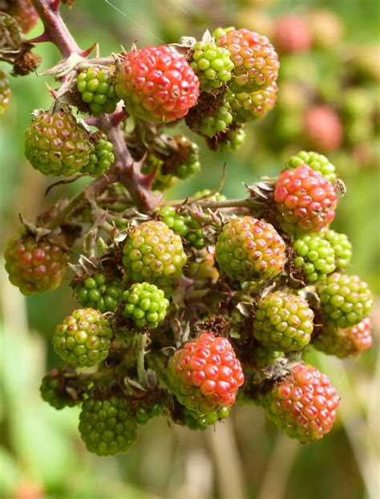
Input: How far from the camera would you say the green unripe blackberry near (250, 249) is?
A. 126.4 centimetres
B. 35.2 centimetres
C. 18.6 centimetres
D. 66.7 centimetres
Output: C
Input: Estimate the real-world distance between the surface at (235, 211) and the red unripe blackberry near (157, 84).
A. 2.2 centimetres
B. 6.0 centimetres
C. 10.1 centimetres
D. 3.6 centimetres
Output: D
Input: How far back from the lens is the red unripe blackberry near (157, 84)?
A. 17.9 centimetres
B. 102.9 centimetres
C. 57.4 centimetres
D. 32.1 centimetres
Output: A
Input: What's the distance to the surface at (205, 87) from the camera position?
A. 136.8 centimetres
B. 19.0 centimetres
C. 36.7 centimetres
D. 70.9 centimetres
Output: B
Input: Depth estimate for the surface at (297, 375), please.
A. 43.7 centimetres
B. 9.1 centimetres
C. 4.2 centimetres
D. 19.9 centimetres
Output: D
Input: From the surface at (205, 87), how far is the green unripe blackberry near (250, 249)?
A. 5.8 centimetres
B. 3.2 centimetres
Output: B
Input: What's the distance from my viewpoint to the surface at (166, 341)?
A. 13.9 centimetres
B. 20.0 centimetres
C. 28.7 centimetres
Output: B
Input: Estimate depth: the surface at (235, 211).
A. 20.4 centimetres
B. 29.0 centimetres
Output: A
